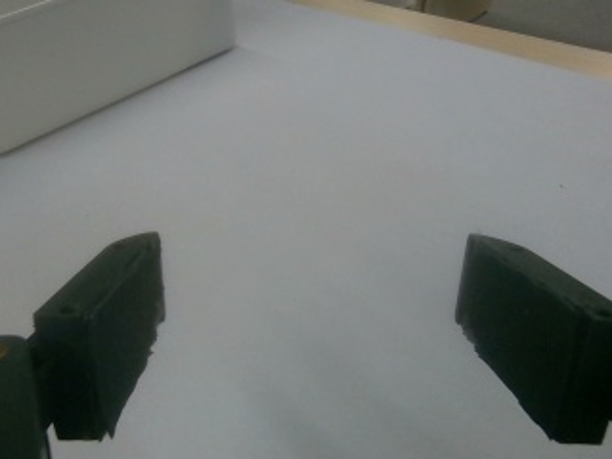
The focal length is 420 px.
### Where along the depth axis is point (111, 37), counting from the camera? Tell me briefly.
It's roughly 33.0 centimetres from the lens.

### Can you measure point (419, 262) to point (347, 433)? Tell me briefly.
roughly 9.7 centimetres

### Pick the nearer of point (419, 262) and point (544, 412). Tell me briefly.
Should be point (544, 412).

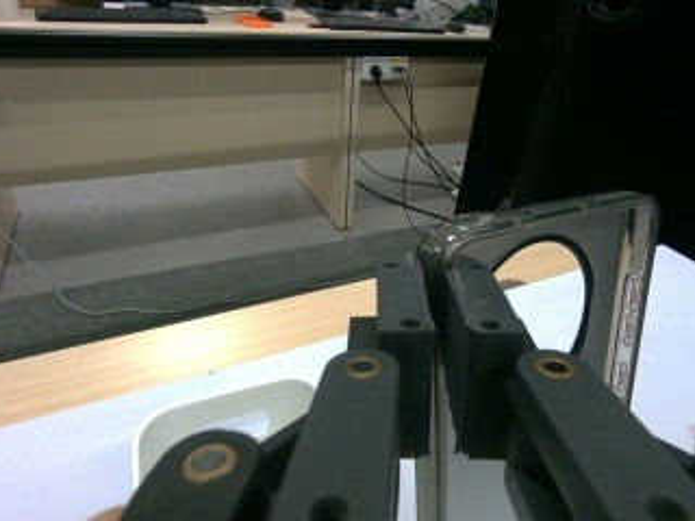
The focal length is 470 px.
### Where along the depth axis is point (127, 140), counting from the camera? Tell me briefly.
It's roughly 151.7 centimetres from the lens.

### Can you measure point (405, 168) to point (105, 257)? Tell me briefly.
roughly 144.7 centimetres

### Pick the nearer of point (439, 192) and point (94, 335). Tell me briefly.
Should be point (94, 335).

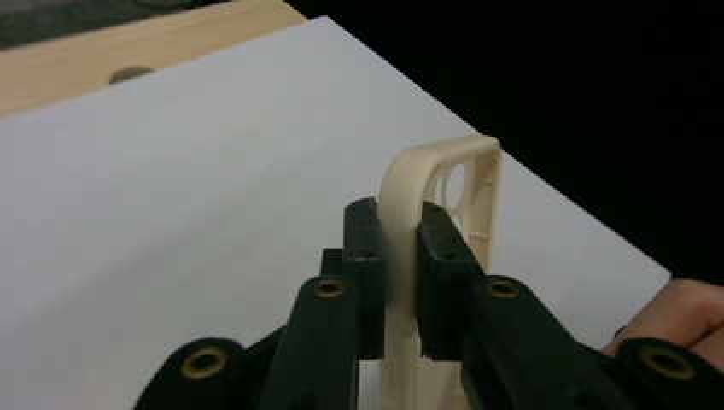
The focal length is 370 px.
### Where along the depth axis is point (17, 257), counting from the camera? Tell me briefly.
It's roughly 22.1 centimetres from the lens.

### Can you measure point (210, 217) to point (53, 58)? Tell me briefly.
roughly 23.2 centimetres

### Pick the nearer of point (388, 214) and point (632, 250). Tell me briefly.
Should be point (388, 214).

